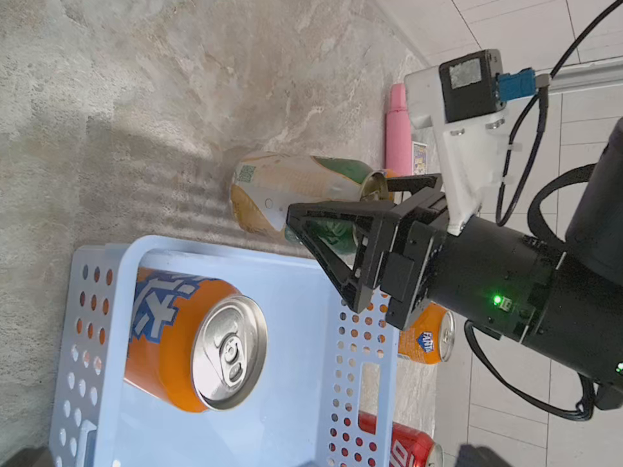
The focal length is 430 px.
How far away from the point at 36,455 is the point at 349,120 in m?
0.491

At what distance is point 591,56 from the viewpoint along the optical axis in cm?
73.5

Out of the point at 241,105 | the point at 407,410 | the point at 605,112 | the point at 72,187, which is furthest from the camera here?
the point at 605,112

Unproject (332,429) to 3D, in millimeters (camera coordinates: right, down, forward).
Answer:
(20, 203, 495)

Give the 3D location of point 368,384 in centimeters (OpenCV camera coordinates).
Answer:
(6.6, 17.5, 55.5)

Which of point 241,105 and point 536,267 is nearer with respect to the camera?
point 536,267

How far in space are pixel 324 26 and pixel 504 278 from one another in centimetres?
33.6

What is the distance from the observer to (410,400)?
2.381ft

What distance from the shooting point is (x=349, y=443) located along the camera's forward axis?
479 mm

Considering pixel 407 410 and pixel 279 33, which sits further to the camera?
pixel 407 410

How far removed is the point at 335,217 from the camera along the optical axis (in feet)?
0.981

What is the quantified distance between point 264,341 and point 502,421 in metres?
0.746

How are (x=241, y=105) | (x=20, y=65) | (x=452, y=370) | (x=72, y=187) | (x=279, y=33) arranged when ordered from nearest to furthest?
(x=20, y=65) → (x=72, y=187) → (x=241, y=105) → (x=279, y=33) → (x=452, y=370)

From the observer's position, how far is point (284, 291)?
1.408 feet

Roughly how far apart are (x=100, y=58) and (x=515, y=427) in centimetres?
85.7

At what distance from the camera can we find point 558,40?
687mm

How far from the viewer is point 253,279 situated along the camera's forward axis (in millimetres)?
390

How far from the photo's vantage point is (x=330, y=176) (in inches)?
12.69

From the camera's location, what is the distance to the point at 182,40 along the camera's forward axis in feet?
1.039

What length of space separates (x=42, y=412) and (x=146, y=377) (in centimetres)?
9.2

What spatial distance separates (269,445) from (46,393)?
0.238 meters

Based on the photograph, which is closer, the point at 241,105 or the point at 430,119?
the point at 430,119

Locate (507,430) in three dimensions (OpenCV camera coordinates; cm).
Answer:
(34.1, 32.5, 83.0)
